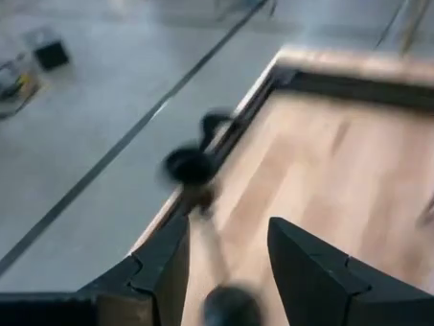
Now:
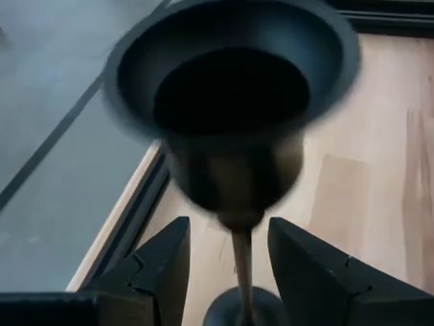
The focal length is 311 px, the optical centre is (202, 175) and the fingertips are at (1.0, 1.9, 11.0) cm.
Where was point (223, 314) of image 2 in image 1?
[221, 315]
